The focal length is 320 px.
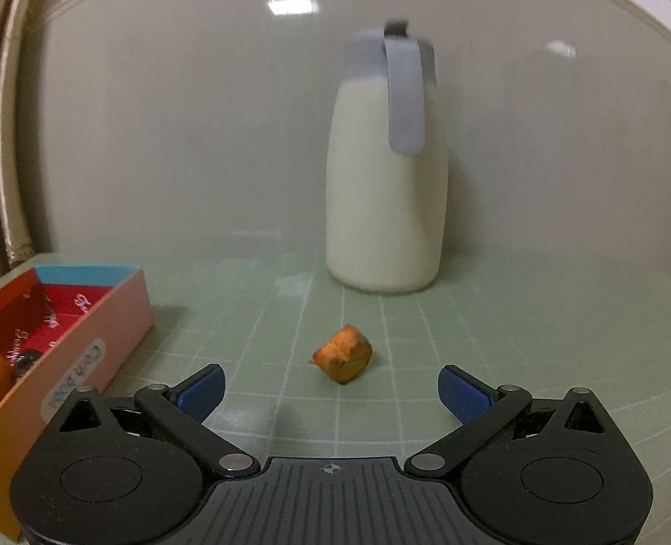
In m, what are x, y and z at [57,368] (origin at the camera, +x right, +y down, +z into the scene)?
(-0.158, 0.052, 0.130)

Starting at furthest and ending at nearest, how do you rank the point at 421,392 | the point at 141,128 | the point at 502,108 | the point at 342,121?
1. the point at 141,128
2. the point at 502,108
3. the point at 342,121
4. the point at 421,392

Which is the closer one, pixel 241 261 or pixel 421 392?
pixel 421 392

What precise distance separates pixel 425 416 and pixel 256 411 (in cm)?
10.1

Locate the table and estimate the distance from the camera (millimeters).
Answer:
(509, 337), 251 millimeters

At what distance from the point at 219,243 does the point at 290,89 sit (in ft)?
0.81

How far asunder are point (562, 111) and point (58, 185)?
890 millimetres

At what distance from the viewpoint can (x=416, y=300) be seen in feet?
1.04

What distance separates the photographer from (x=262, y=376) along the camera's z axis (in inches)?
8.25

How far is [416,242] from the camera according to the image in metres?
0.30

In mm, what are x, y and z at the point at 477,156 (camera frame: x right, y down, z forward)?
(196, -163, 407)

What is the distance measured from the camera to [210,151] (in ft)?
1.40

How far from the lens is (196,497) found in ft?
0.14

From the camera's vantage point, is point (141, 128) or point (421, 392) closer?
point (421, 392)

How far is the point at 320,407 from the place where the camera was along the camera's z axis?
185 millimetres

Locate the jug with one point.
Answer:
(385, 179)

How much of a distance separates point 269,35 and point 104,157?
0.34 m

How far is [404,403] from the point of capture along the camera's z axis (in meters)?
0.19

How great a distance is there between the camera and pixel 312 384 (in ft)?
0.67
